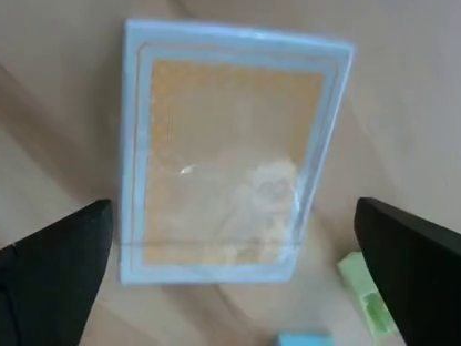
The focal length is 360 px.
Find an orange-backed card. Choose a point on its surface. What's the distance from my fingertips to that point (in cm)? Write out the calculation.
Where the fingertips would meet: at (238, 212), depth ≈ 11.0 cm
Orange-backed card: at (228, 152), depth ≈ 11.8 cm
Ahead = object depth − fingertip depth = 11.8 − 11.0 = 0.8 cm
Right of the fingertips ≈ -0.2 cm
Down from the fingertips ≈ -1.8 cm
Distance = √(ahead² + right² + down²) = √(0.8² + (-0.2)² + (-1.8)²) = 2.0 cm
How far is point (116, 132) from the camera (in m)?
0.125
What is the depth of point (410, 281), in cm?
8.3
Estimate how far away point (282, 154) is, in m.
0.122
